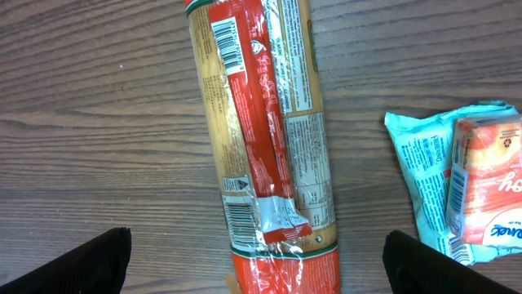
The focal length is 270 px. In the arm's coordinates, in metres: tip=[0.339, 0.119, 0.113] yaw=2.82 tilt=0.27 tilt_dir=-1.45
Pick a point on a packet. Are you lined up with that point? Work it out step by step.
Packet: pixel (484, 200)
Spot straight below the gripper: (273, 177)
Error right in the picture: about 0.121 m
Error up in the picture: about -0.005 m
Picture right, in the arm's axes = (cos(yaw), sin(yaw)) = (cos(2.82), sin(2.82)) = (-0.949, 0.316)
Picture up, in the arm's axes = (-sin(yaw), cos(yaw)) = (-0.316, -0.949)
Move = error right * picture right + error up * picture up = 0.121 * (-0.949, 0.316) + (-0.005) * (-0.316, -0.949) = (-0.113, 0.043) m
Goal = tip + move = (0.339, 0.119) + (-0.113, 0.043) = (0.226, 0.162) m
Length of the move = sqrt((-0.113)^2 + 0.043^2) = 0.121 m
Lined up (within 0.02 m)? 0.121 >= 0.02, so no
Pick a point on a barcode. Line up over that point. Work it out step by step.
Barcode: pixel (225, 27)
Spot straight below the gripper: (273, 177)
Error right in the picture: about -0.031 m
Error up in the picture: about 0.093 m
Picture right, in the arm's axes = (cos(yaw), sin(yaw)) = (cos(2.82), sin(2.82)) = (-0.949, 0.316)
Picture up, in the arm's axes = (-sin(yaw), cos(yaw)) = (-0.316, -0.949)
Move = error right * picture right + error up * picture up = -0.031 * (-0.949, 0.316) + 0.093 * (-0.316, -0.949) = (0.000, -0.098) m
Goal = tip + move = (0.339, 0.119) + (0.000, -0.098) = (0.339, 0.021) m
Length of the move = sqrt(0.000^2 + (-0.098)^2) = 0.098 m
Already lined up (within 0.02 m)? 0.098 >= 0.02, so no
